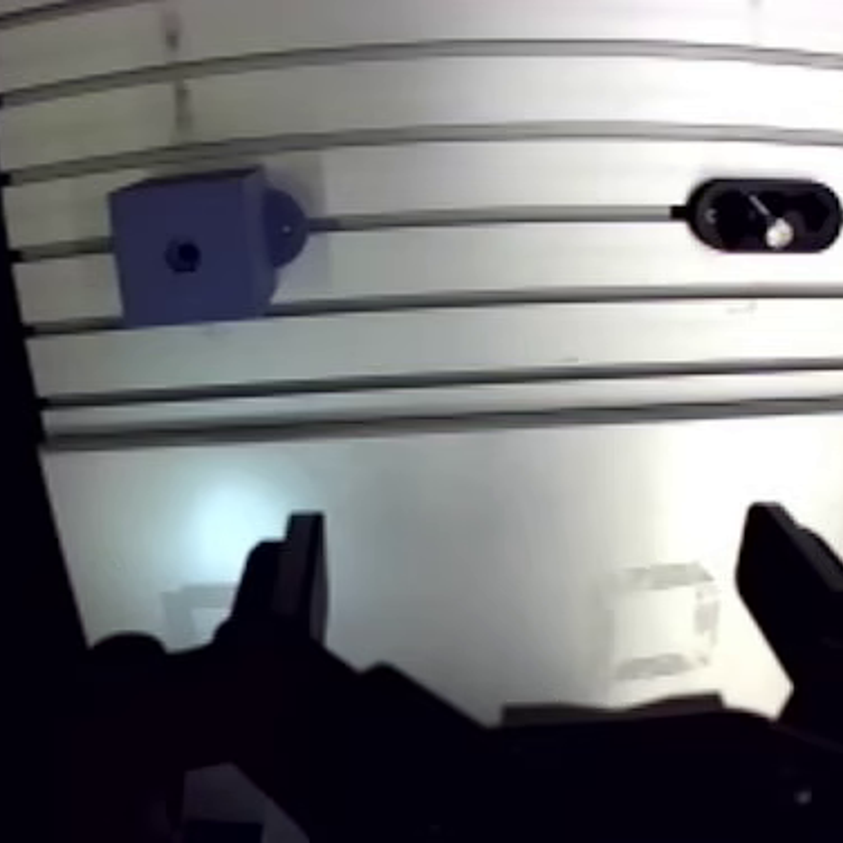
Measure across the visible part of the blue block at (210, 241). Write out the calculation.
Actual span ≈ 7.5 cm
Endpoints: (203, 176), (219, 319)
Span in the image = √((219 − 203)² + (319 − 176)²) = 144 px
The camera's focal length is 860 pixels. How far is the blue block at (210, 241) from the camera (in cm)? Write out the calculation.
Depth = focal length × actual span ÷ span in the image = 860 × 7.5 ÷ 144 = 44.8 cm
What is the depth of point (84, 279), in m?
0.51
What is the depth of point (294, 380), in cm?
53.6
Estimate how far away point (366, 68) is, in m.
0.46
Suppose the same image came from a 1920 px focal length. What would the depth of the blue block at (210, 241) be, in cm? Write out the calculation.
Depth = focal length × actual span ÷ span in the image = 1920 × 7.5 ÷ 144 = 100.0 cm
